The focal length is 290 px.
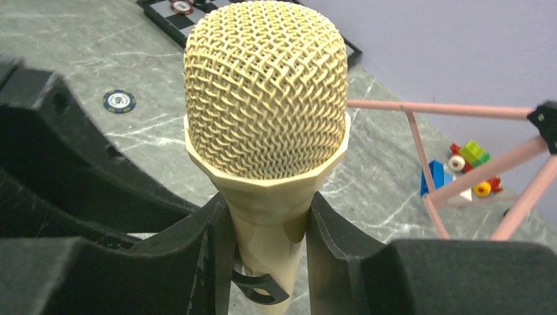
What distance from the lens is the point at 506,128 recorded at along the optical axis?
53.3 centimetres

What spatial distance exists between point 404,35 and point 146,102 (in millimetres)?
486

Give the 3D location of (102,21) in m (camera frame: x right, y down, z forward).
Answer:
(-0.290, -0.215, 0.452)

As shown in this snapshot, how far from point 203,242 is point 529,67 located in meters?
0.607

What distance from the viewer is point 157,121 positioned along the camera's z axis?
0.394 meters

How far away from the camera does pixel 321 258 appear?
77 millimetres

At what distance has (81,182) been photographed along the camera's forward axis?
0.110 m

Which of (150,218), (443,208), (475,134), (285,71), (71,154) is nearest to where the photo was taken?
(285,71)

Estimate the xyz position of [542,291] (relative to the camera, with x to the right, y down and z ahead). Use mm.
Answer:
(27, 14, 29)

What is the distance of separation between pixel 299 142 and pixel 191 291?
0.147 feet

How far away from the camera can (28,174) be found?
9.8 centimetres

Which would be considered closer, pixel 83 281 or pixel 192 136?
pixel 83 281

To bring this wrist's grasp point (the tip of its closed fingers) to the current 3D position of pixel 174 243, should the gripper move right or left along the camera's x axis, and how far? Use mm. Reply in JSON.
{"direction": "left", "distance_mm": 23}

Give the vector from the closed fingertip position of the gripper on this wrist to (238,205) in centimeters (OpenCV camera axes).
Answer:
(-0.9, -0.3, -5.5)

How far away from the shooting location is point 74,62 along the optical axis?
0.398 metres

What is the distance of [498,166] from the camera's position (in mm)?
329

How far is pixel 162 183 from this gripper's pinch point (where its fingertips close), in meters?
0.251

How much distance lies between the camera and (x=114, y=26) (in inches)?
17.93

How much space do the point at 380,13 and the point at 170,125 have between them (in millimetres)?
454

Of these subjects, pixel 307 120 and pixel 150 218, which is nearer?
pixel 307 120

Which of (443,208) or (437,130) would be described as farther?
(437,130)

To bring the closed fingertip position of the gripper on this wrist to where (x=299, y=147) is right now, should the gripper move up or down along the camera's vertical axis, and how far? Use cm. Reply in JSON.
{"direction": "up", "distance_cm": 2.1}

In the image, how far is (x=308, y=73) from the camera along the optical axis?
0.069 metres

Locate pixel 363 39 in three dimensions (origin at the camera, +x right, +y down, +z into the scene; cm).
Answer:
(17.1, -25.0, 60.6)

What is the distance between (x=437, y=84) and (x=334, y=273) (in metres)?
0.613

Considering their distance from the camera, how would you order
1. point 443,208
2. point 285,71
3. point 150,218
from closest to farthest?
point 285,71, point 150,218, point 443,208

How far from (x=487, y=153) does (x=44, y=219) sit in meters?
0.638
